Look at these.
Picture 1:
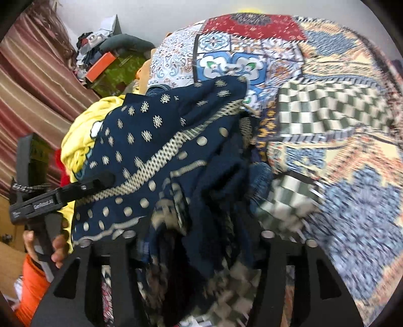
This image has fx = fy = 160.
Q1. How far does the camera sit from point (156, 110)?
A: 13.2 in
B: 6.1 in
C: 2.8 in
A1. B

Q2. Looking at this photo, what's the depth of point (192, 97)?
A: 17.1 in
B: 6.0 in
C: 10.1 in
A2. B

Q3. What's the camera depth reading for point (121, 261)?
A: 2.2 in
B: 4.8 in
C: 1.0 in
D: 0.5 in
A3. A

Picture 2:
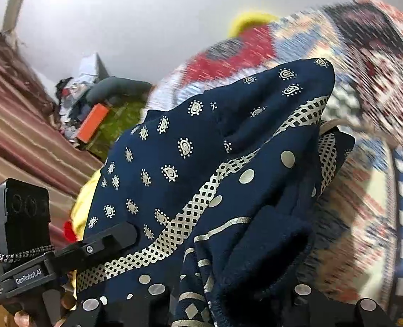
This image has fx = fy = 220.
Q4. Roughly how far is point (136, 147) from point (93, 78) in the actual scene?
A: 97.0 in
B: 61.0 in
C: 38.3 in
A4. B

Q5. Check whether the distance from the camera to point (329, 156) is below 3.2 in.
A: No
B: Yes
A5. A

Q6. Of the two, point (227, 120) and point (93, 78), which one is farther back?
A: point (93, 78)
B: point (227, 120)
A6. A

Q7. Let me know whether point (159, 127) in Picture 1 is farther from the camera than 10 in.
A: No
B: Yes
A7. A

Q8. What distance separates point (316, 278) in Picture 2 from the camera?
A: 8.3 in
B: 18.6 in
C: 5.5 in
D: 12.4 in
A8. C

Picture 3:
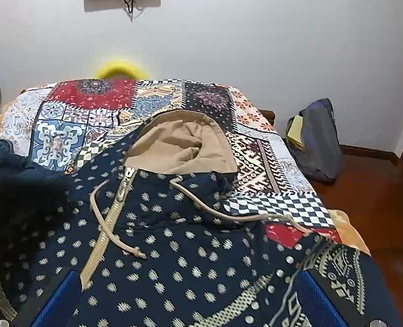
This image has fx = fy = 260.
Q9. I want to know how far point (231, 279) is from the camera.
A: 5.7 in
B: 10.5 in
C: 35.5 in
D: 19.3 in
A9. B

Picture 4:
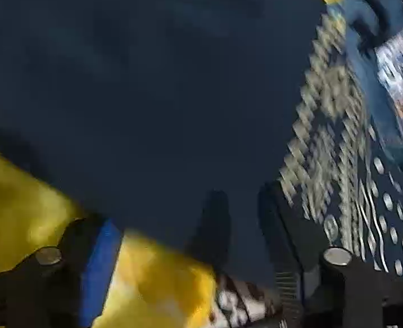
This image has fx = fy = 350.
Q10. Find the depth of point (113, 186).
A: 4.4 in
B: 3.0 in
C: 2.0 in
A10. A

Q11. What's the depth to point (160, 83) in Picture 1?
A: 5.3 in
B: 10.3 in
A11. B

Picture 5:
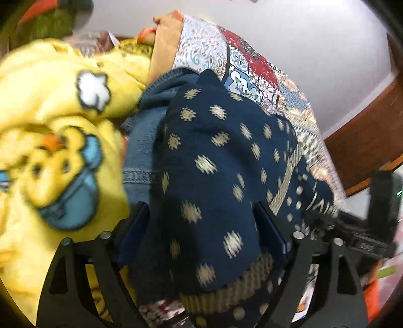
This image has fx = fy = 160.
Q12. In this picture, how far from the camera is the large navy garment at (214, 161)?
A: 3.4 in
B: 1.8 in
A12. A

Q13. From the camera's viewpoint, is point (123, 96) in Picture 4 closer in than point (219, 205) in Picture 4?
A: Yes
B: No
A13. A

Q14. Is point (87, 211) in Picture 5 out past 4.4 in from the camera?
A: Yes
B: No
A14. B

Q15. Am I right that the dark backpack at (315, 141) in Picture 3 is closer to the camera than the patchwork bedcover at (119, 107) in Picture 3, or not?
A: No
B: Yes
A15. A

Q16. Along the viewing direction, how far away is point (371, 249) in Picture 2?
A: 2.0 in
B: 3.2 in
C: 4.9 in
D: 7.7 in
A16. C

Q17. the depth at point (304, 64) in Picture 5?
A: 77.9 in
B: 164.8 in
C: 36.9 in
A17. C

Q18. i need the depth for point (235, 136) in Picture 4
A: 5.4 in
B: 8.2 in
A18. A

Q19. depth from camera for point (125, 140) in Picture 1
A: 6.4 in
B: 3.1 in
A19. A

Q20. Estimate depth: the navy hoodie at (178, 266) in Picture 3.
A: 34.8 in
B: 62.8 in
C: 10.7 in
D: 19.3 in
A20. C

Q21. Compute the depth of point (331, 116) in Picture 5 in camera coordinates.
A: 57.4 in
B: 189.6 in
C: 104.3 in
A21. A

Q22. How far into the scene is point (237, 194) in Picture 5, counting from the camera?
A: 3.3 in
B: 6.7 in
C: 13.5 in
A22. A

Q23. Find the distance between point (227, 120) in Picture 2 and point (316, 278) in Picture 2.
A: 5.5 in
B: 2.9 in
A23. A

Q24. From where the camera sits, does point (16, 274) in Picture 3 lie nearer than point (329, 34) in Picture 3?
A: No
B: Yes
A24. B

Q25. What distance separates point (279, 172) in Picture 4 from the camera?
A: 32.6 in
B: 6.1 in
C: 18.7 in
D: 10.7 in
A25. B

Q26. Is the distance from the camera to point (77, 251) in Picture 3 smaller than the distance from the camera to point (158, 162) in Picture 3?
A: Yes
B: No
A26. A

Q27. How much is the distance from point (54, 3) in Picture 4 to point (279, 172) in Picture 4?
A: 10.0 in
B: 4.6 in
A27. B

